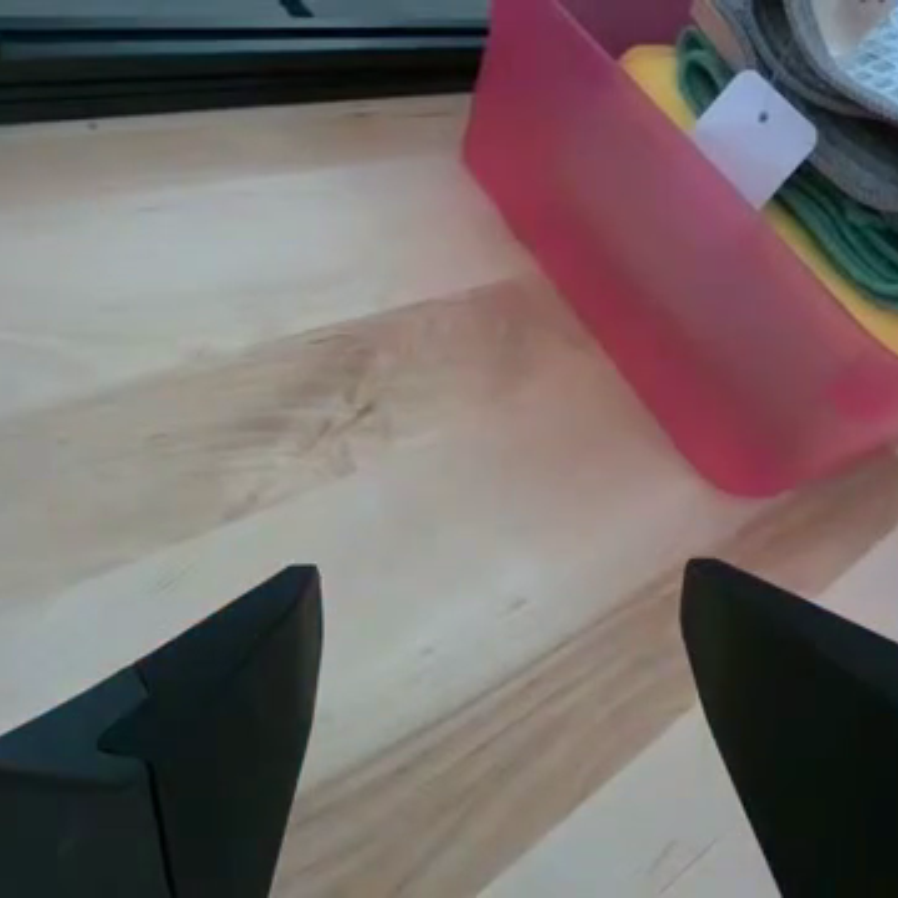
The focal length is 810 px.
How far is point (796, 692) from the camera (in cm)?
7.9
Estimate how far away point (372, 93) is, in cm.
29.9
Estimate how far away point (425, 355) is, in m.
0.22
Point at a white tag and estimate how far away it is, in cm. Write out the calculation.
Location: (752, 133)
Edge pixels: (713, 100), (792, 173)
Size in the image = sqrt((792 - 713)^2 + (173 - 100)^2) = 108 px
Actual size: about 3.0 cm
Depth = focal length * actual size / size in the image = 810 * 3.0 / 108 = 22.5 cm
